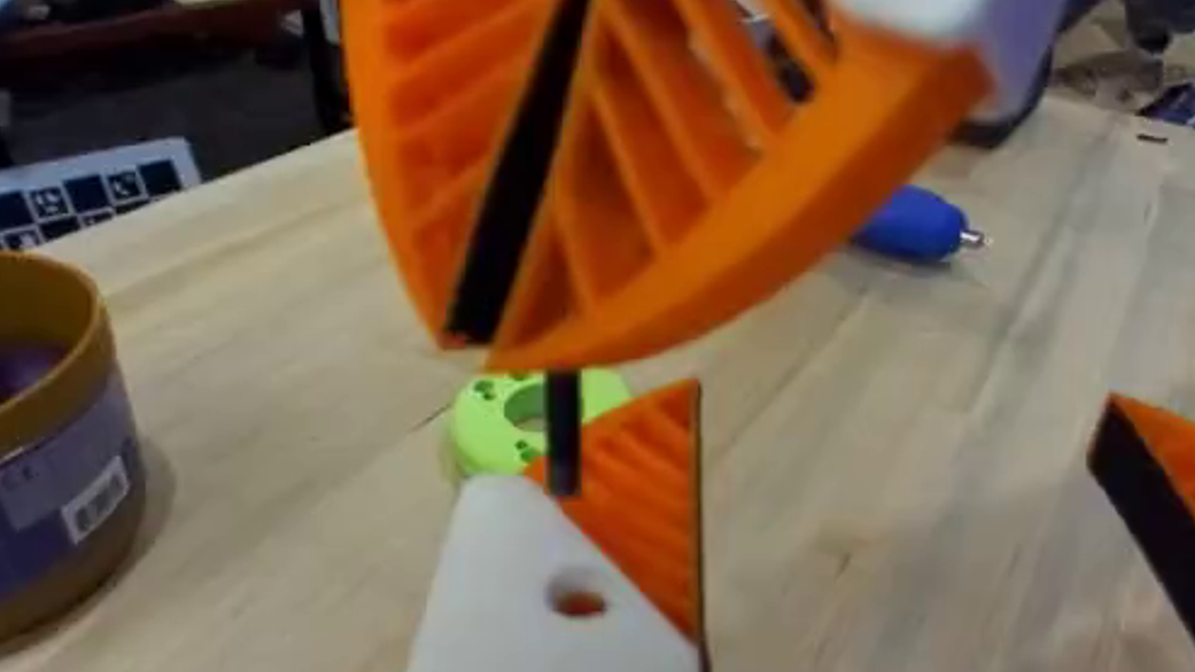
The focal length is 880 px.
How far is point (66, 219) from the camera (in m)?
1.367
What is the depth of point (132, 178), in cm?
141.0
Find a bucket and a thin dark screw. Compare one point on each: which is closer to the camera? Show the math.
Bucket: at (23, 515), depth ~ 29.8 cm
Thin dark screw: at (558, 428), depth ~ 12.1 cm
Comparison: 12.1 < 29.8
Closer: thin dark screw
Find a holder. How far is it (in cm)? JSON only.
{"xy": [485, 433], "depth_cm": 40.5}
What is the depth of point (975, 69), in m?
0.090
